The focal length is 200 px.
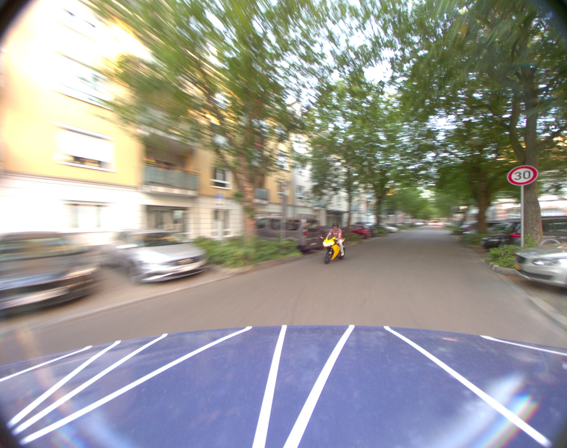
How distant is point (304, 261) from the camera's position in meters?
9.81

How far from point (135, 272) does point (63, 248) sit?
9.62ft

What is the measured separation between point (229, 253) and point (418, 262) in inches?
314

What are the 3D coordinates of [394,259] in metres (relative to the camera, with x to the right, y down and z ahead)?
(5.19, 1.59, 9.40)

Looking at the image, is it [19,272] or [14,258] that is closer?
[19,272]

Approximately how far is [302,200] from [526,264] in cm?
1722

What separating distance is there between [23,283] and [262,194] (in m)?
13.3

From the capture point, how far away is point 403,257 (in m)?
9.96

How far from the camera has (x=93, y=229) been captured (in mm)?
8845

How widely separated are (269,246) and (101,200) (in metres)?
7.79

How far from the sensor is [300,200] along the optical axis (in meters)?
20.8

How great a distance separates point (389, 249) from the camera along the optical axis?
1323 centimetres

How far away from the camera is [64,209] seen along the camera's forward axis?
817 centimetres

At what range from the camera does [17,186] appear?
710cm

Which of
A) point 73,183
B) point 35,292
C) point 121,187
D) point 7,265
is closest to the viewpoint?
point 35,292

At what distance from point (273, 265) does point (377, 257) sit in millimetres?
5730

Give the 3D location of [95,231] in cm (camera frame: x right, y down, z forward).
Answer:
(-840, 24, 886)

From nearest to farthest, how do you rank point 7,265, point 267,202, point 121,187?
point 7,265
point 121,187
point 267,202

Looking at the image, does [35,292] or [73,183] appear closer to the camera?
[35,292]

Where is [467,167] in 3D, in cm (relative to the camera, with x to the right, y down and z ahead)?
(1349, -429, 1469)

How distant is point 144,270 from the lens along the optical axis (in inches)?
205

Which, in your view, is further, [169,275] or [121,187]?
[121,187]

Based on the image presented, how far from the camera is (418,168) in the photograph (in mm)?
14848
